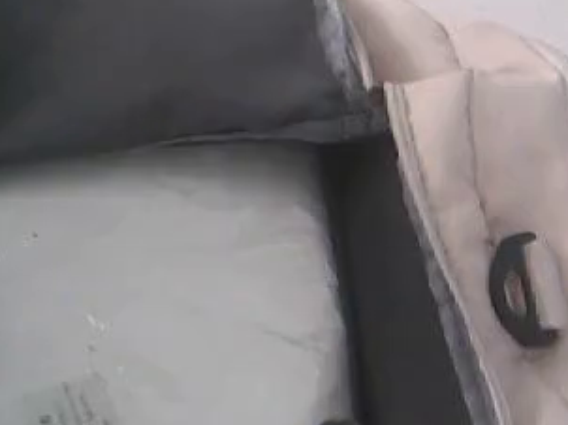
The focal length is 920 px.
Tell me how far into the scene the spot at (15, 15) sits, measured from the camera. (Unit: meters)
The camera is 0.420 m from the spot at (15, 15).

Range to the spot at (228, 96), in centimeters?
It's roughly 41.1 cm from the lens.

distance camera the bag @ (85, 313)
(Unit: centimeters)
That's 40.9 cm.

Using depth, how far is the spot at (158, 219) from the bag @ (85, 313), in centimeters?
Somewhere around 5.5 cm.

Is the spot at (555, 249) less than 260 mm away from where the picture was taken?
No

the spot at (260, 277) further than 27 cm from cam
Yes

